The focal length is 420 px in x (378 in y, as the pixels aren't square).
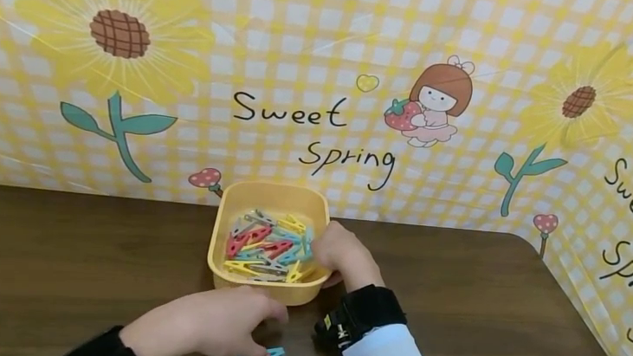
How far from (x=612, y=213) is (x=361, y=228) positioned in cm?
41.9

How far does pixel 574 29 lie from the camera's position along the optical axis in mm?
538

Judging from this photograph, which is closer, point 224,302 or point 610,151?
point 224,302

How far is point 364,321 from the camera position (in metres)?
0.441

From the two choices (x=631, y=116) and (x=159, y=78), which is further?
(x=631, y=116)

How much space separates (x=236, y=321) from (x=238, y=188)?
13.31 inches

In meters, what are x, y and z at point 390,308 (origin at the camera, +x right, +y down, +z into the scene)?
(0.084, 0.166, 0.467)

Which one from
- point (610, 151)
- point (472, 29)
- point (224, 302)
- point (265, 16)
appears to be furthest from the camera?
point (610, 151)

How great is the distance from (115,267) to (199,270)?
10.5 cm

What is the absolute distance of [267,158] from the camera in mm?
676

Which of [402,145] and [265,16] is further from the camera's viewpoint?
[402,145]

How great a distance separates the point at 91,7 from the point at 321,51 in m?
0.246

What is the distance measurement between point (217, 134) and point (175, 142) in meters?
0.059

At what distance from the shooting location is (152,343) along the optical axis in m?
0.345

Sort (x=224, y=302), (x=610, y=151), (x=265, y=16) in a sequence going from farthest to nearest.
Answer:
(x=610, y=151), (x=265, y=16), (x=224, y=302)

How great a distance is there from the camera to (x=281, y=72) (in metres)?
0.557

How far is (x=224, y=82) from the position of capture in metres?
0.555

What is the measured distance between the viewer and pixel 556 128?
2.127 feet

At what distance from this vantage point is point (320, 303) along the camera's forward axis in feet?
1.924

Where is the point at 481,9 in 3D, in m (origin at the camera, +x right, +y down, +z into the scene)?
(0.211, -0.240, 0.540)

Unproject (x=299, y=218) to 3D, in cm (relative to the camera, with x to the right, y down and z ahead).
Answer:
(-2.8, 7.8, 72.7)

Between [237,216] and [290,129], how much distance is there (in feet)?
0.623

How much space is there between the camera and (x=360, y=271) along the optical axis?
0.490 metres
